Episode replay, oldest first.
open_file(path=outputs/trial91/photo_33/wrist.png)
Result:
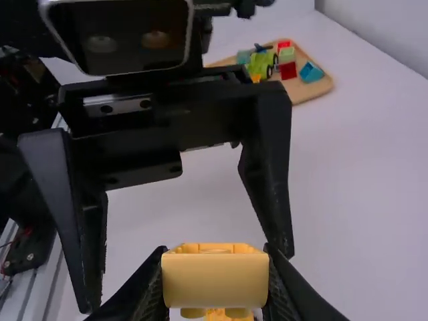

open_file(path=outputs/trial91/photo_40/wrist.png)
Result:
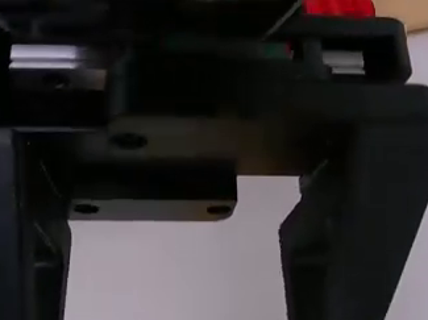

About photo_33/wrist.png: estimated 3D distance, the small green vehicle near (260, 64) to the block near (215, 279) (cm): 58
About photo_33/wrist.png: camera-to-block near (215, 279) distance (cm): 8
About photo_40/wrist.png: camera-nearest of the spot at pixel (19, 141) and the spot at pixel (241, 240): spot at pixel (19, 141)
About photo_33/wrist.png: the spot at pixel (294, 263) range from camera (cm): 32
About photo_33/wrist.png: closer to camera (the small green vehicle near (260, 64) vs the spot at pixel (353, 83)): spot at pixel (353, 83)
